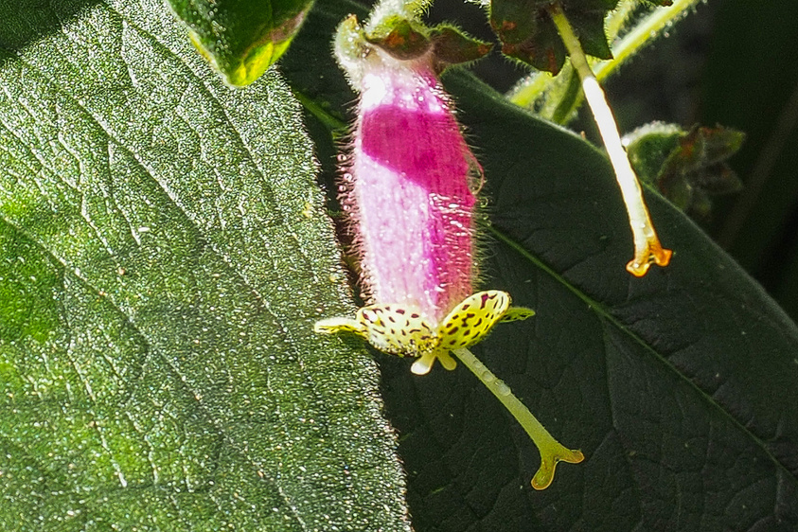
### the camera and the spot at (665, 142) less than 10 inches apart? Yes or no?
yes

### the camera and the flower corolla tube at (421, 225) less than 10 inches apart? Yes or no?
yes

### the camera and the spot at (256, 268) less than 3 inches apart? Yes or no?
no

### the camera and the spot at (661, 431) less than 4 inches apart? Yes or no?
no

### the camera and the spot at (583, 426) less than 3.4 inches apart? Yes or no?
no

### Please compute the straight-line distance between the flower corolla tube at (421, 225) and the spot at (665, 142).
about 65 millimetres

